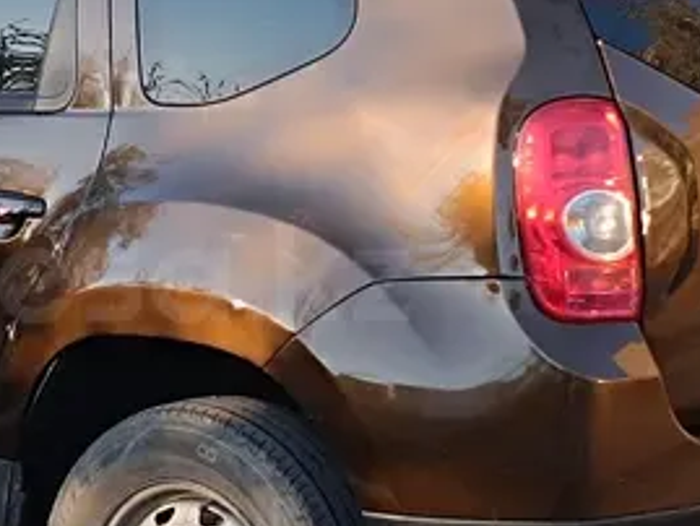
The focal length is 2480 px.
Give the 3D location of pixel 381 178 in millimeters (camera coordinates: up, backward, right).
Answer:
(142, -4187, 52)

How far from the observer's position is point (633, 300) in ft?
13.6

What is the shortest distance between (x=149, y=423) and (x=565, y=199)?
0.87 metres

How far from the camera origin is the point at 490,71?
4170 millimetres

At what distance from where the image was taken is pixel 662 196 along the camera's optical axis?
4.15 m

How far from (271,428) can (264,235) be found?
34 cm

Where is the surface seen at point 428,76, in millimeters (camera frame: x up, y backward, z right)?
(314, -4211, 130)

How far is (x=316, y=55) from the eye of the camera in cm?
433

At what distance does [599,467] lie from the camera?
162 inches

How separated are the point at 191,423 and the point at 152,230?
1.14ft

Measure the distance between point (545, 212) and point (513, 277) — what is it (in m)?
0.12

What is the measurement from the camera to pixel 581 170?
4.11 meters

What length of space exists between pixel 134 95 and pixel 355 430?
79 centimetres

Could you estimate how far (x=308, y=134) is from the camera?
4.28 metres

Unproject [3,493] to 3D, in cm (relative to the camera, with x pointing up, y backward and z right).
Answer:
(-44, -471, -66)

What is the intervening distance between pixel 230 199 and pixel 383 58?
36cm

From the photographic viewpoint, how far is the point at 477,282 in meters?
4.11

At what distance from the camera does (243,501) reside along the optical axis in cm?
429
